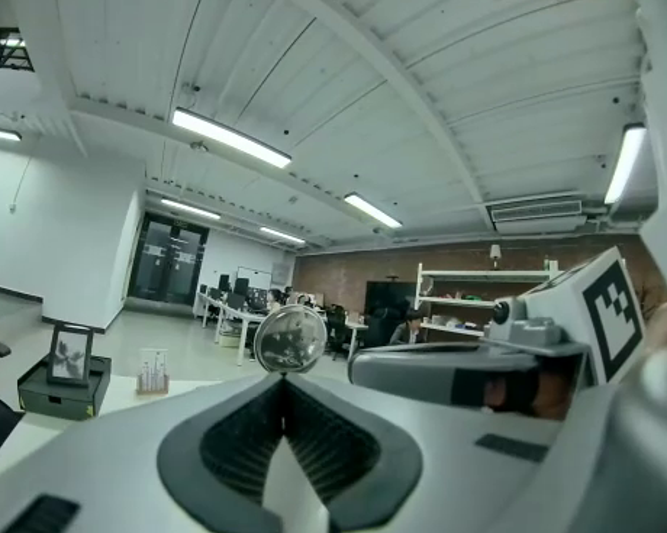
### The spot at pixel (429, 209) vs the spot at pixel (241, 120): is the first one farther from the camera?
Yes

### Depth to the spot at pixel (406, 374), please. In centimetres, please. Round it.
12cm

### I need to know which of the spot at pixel (231, 354) and the spot at pixel (296, 323) is farther from the camera.
The spot at pixel (231, 354)

### Estimate, in the real 3D scene, the distance from the spot at pixel (296, 323) to the spot at pixel (241, 120). In centimetres, please. Round it.
249cm

